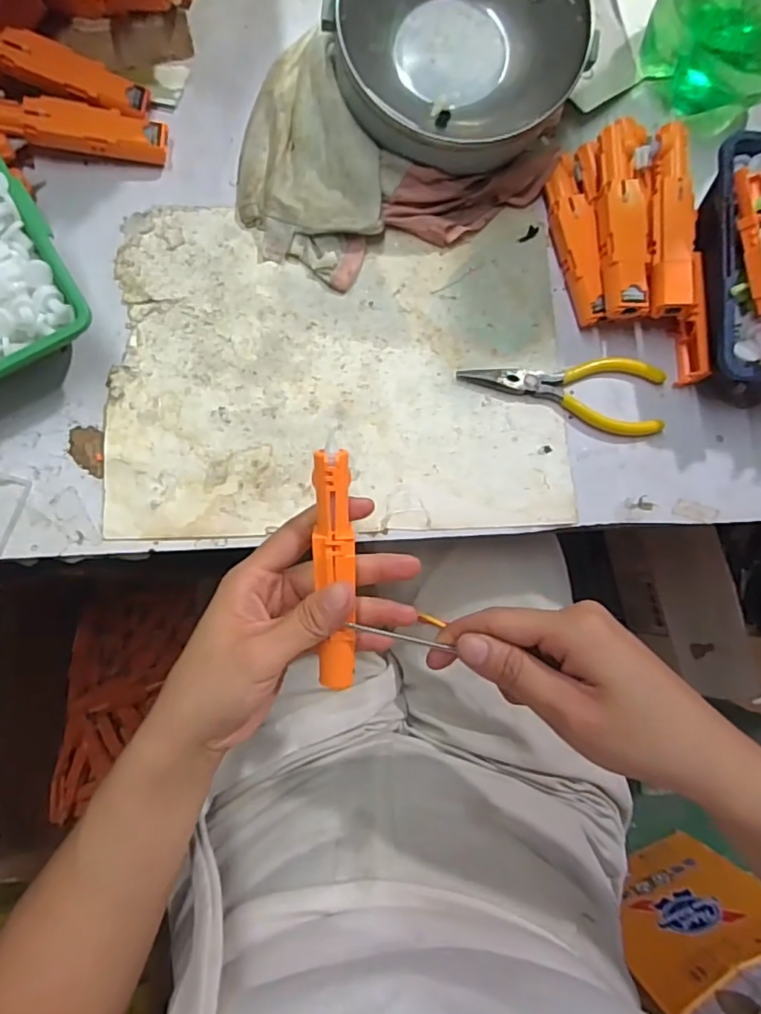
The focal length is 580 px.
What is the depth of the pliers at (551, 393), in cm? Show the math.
Opposite edges: (455, 376), (666, 376)
Real size parallel to the image plane ≈ 13.1 cm
Size in the image = 666 − 455 = 211 px
Distance from the camera = focal length × real size / size in the image = 580 × 13.1 / 211 = 36.0 cm
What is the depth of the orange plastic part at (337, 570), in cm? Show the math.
Opposite edges: (334, 454), (334, 689)
Real size parallel to the image plane ≈ 11.3 cm
Size in the image = 689 − 454 = 235 px
Distance from the camera = focal length × real size / size in the image = 580 × 11.3 / 235 = 27.9 cm
